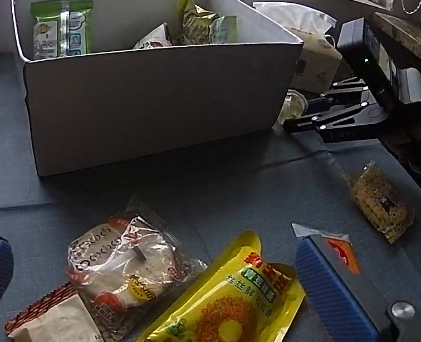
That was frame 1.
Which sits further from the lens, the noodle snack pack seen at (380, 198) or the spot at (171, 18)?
The spot at (171, 18)
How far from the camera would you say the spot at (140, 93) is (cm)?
28.1cm
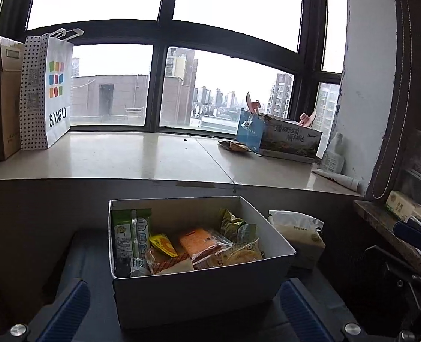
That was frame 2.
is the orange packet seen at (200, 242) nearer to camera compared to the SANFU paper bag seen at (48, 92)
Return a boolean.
True
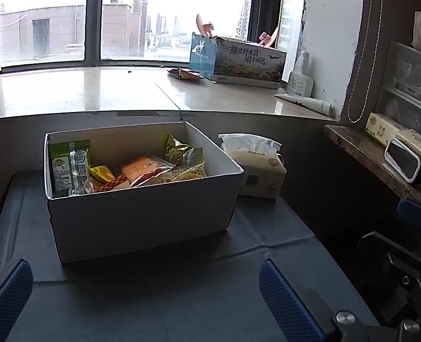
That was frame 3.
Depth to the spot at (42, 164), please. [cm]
52.0cm
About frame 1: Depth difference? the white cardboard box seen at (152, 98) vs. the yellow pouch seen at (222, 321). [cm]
7.4cm
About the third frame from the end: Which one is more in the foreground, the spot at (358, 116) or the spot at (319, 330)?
The spot at (319, 330)
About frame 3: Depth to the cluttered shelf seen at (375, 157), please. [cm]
66.2cm
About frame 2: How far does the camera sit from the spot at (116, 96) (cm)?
94.0cm
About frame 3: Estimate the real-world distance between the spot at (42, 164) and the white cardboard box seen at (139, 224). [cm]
32.1cm
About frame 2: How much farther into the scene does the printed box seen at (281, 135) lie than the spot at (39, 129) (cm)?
29.5cm
